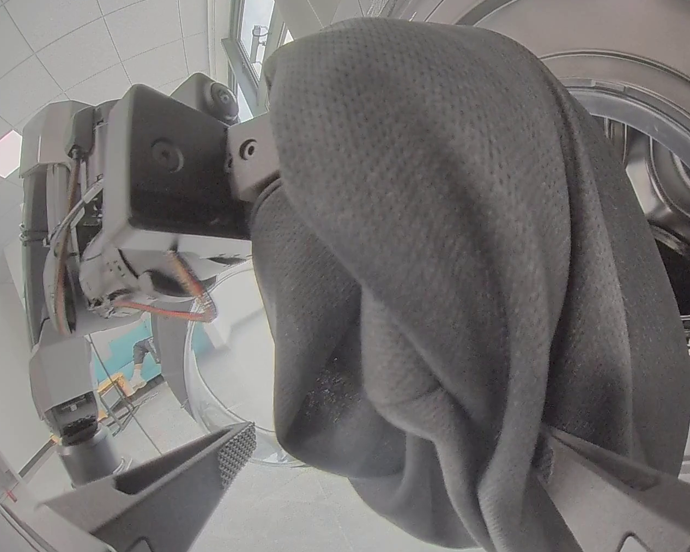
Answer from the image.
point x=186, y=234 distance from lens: 3 inches
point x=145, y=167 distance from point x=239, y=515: 39 inches
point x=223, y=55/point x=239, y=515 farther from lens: Point x=223, y=55
